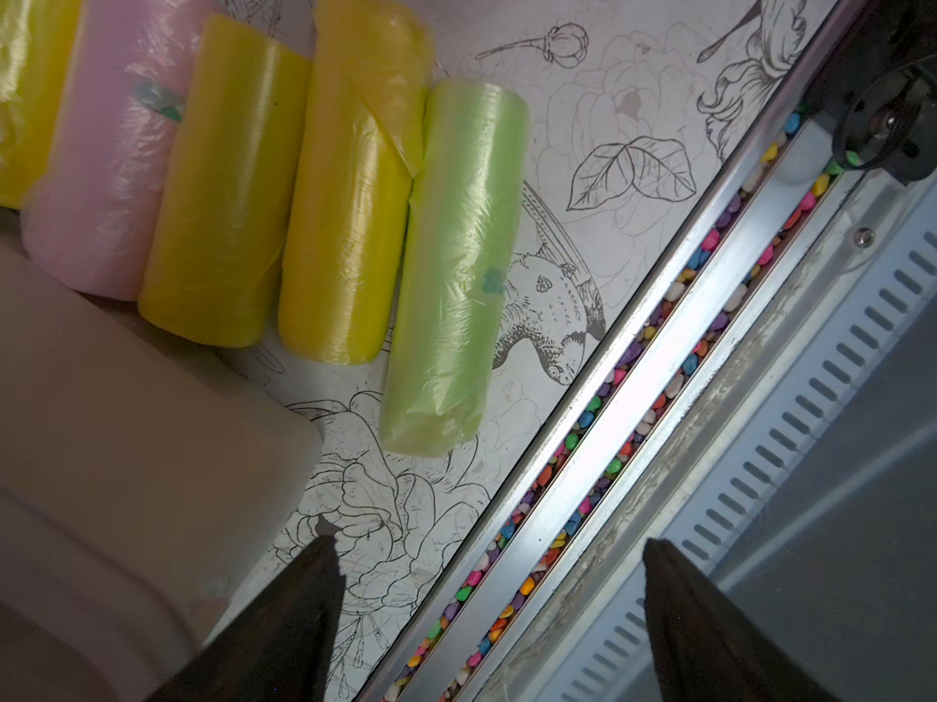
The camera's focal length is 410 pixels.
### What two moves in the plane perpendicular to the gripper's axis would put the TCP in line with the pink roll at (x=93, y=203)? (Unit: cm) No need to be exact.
The gripper should go 17 cm left and 6 cm up.

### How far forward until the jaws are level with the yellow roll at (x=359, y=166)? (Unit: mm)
115 mm more.

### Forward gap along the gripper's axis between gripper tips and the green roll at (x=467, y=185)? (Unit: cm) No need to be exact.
The green roll at (x=467, y=185) is 11 cm ahead.

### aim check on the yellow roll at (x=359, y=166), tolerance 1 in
No

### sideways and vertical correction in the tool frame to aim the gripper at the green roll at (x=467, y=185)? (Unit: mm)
It's 11 mm left and 63 mm up.

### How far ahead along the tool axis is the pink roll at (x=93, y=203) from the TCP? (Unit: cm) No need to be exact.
Something like 11 cm.

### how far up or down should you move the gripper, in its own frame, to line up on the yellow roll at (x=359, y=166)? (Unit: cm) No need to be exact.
It's 7 cm up.

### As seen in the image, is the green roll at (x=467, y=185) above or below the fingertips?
In the image, the green roll at (x=467, y=185) is above the fingertips.

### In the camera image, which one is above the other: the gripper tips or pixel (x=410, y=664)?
In the camera image, the gripper tips are above pixel (x=410, y=664).

